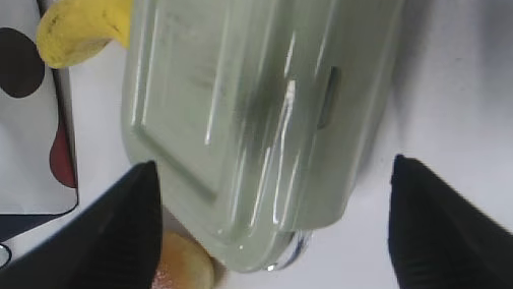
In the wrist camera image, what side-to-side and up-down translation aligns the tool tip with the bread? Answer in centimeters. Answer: Left 4.4 cm; down 11.8 cm.
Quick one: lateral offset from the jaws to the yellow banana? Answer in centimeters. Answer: Left 9.6 cm.
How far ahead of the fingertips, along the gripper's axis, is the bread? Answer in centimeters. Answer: 8.7 cm.
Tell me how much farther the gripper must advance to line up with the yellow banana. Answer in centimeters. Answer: 16.8 cm.
